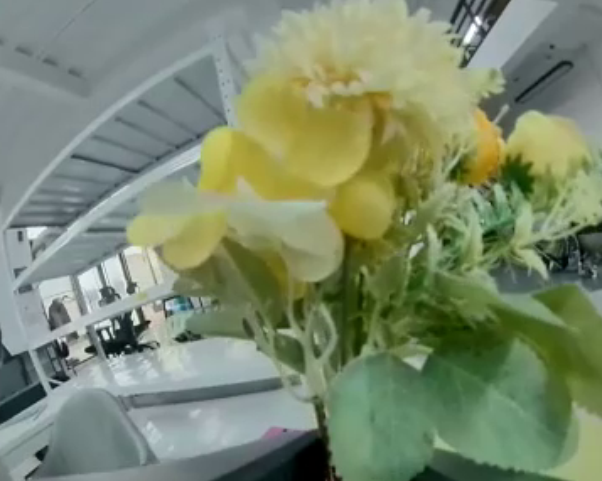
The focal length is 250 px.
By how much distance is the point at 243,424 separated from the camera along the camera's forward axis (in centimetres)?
120.6

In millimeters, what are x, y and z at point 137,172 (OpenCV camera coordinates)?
(-1148, -512, 1705)

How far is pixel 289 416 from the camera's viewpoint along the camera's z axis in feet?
3.833

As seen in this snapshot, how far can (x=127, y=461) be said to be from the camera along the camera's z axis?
47.6 centimetres

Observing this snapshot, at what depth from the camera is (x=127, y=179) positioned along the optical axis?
5.628 ft

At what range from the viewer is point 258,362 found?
36.28 inches

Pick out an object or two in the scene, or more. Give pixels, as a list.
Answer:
- thin stems (333, 459)
- blooms (351, 113)

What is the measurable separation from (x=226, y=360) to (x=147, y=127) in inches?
50.13

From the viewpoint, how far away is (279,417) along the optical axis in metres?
1.174

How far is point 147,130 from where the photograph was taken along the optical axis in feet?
4.350

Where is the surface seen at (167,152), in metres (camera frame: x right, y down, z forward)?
(-0.881, -0.604, 1.646)

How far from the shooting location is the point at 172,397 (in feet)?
5.873
